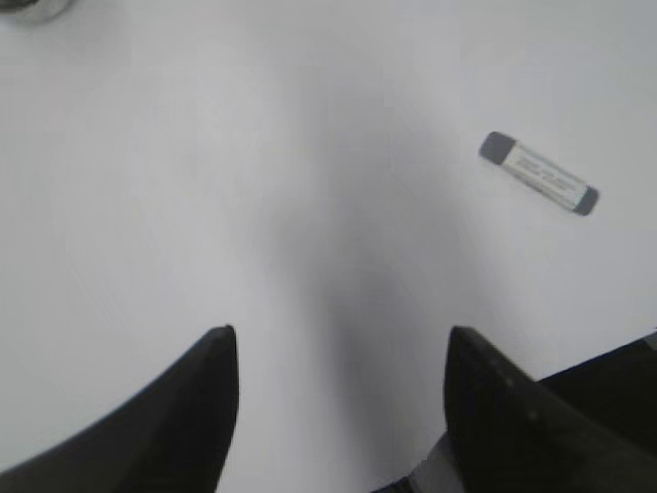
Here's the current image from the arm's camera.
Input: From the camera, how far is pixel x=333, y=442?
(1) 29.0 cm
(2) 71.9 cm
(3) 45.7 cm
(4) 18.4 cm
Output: 1
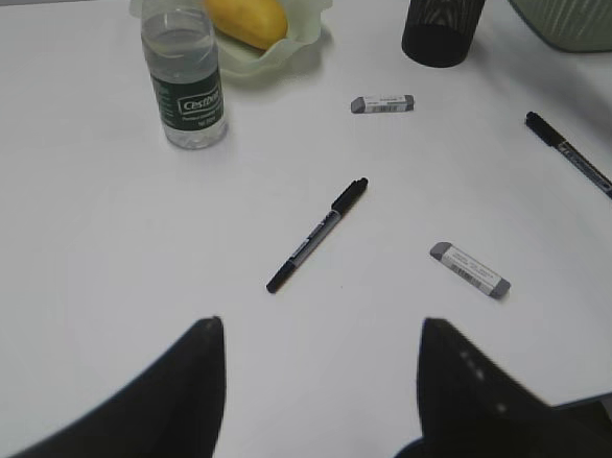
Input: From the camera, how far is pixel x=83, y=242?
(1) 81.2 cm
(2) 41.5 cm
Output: 2
